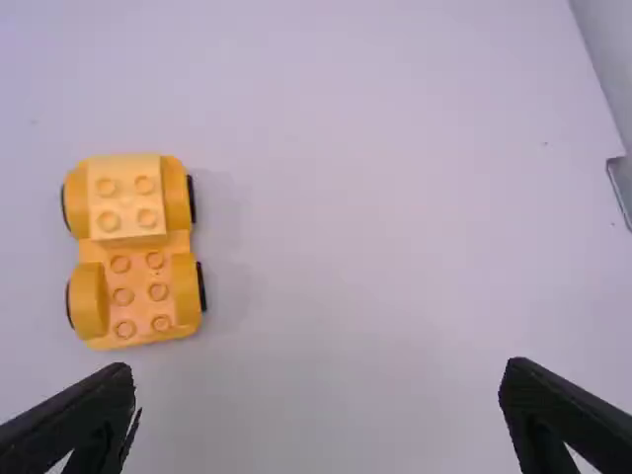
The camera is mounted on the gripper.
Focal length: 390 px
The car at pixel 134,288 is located 13.0 cm from the end effector's fingertips.
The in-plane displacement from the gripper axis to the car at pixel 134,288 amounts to 9.0 cm left and 3.0 cm down.
